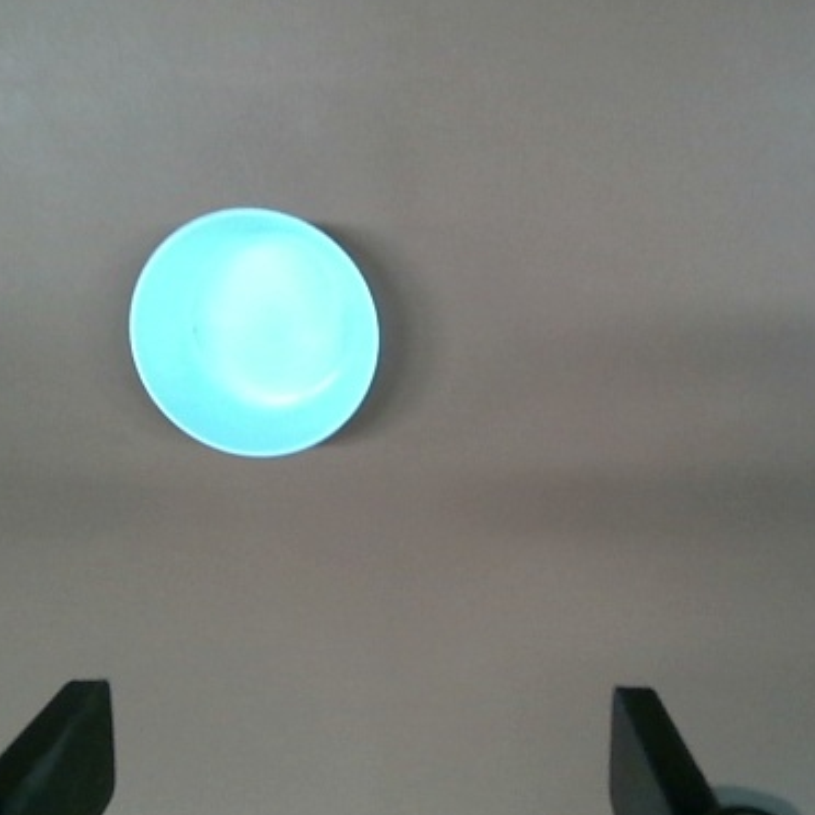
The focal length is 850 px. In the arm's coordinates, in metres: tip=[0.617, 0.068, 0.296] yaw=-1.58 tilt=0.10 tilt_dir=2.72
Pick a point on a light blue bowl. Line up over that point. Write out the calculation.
Light blue bowl: pixel (253, 314)
Where the gripper would land: (423, 392)
Error right in the picture ≈ -0.088 m
Error up in the picture ≈ 0.042 m
Picture right, in the arm's axes = (cos(yaw), sin(yaw)) = (cos(-1.58), sin(-1.58)) = (-0.009, -1.000)
Picture up, in the arm's axes = (-sin(yaw), cos(yaw)) = (1.000, -0.009)
Move = error right × picture right + error up × picture up = -0.088 × (-0.009, -1.000) + 0.042 × (1.000, -0.009) = (0.043, 0.088) m
New position = tip + move = (0.617, 0.068) + (0.043, 0.088) = (0.660, 0.156) m
Length of the move = √(0.043² + 0.088²) = 0.098 m
Lined up before the move (within 0.02 m)? 0.098 ≥ 0.02, so no
